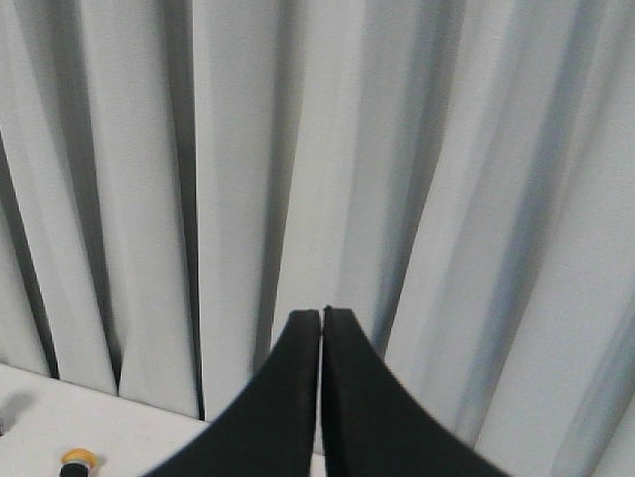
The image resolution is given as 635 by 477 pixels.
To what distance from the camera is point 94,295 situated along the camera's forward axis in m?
0.67

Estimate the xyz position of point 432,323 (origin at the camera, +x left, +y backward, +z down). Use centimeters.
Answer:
(-11.1, -53.1, 8.2)

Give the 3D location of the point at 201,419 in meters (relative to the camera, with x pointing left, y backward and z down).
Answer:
(0.154, -0.736, 0.239)

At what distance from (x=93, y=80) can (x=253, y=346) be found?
33.3cm

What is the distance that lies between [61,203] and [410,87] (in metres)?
0.39

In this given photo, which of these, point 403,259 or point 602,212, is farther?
point 403,259

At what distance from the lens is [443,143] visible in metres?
0.45

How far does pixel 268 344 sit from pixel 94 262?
0.23 m

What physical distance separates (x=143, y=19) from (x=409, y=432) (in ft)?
1.60

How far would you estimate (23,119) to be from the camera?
1.750 feet

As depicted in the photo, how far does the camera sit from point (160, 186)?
1.811 feet

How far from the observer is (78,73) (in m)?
0.55

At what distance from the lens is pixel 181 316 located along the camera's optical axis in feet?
2.12

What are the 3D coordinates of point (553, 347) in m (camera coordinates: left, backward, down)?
(-0.220, -0.515, 0.101)

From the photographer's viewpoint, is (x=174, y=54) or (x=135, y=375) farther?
(x=135, y=375)

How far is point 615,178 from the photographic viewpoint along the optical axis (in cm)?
42.9

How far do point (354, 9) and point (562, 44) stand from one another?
16.5 cm

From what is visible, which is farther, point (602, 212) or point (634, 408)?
point (634, 408)

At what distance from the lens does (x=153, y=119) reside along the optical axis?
0.52m

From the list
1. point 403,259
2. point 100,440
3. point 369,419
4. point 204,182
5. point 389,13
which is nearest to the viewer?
point 369,419

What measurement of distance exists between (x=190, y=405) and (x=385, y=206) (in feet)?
1.32

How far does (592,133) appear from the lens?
17.28 inches

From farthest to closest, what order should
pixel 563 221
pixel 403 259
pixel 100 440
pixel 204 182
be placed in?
pixel 100 440 > pixel 403 259 > pixel 204 182 > pixel 563 221
